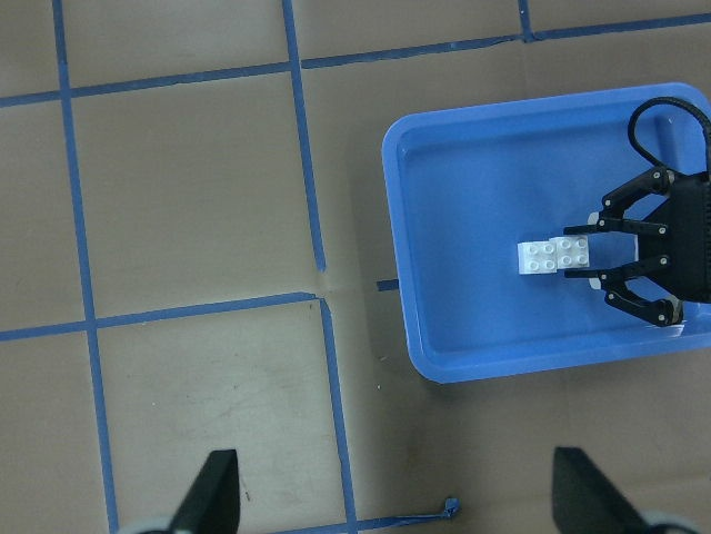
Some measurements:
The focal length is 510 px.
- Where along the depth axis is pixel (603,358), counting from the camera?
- about 50.3 cm
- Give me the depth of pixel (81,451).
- about 52.1 cm
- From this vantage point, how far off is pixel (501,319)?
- about 53.3 cm
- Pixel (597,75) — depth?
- about 54.2 cm
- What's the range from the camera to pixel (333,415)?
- about 52.7 cm
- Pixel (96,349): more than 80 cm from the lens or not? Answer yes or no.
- no
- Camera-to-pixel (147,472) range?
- about 52.2 cm
